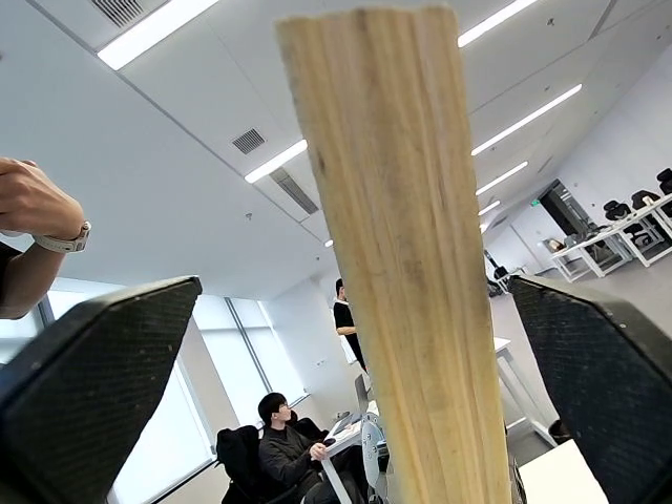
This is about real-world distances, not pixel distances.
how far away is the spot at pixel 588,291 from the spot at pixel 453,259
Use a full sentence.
The actual distance between the spot at pixel 453,259 and the spot at pixel 588,291 is close to 3.2 cm.
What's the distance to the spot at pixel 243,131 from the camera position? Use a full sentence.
The z-distance from the camera to the spot at pixel 243,131 is 202.1 cm.
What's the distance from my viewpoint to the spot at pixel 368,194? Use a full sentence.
The camera sees the spot at pixel 368,194 at a depth of 8.6 cm.
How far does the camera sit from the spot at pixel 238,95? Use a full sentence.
The range from the camera to the spot at pixel 238,95 is 179.2 cm.
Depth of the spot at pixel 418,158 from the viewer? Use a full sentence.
From where the picture was taken, the spot at pixel 418,158 is about 8.4 cm away.
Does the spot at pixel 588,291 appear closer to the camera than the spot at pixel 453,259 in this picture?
Yes
